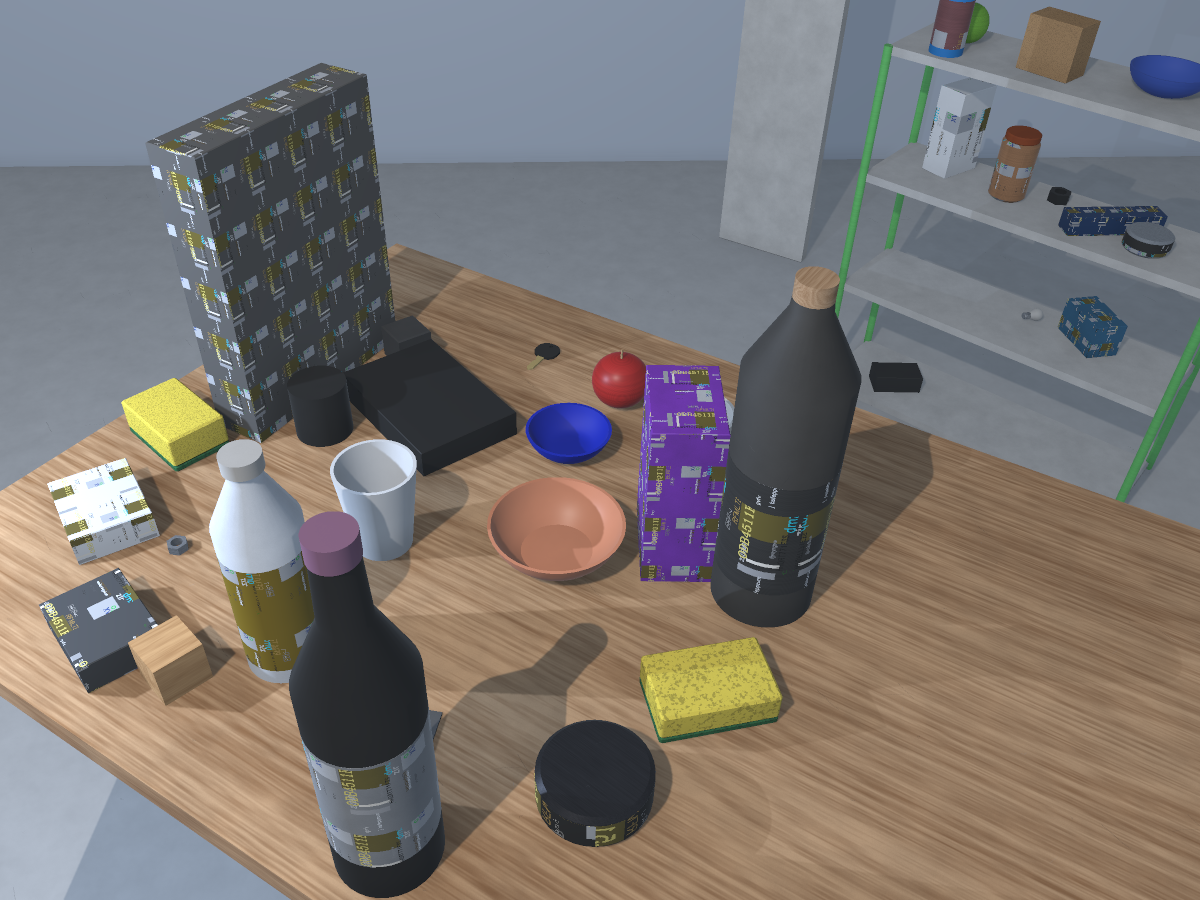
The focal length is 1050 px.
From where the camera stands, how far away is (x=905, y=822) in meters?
0.749

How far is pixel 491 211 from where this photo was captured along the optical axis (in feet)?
10.400

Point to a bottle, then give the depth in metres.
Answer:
[261,561], 0.741 metres

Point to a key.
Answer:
(544, 353)

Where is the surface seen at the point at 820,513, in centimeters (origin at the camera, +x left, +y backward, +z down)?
(-17.0, -81.1, 4.9)

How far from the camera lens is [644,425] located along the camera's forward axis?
0.896 metres

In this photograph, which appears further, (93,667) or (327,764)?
(93,667)

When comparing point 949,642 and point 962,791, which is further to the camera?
point 949,642

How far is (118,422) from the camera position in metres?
1.069

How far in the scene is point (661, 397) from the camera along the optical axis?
849mm

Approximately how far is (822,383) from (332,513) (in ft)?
1.172

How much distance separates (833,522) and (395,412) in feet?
1.438

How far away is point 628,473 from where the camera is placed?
3.379 ft

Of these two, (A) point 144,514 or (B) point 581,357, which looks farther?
(B) point 581,357

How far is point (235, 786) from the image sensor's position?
2.483 feet

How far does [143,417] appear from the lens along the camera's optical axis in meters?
1.016

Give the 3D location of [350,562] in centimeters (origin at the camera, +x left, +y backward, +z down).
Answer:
(12.6, -53.2, 5.7)

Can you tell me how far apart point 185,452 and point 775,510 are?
0.572 meters

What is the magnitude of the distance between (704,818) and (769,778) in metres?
0.060
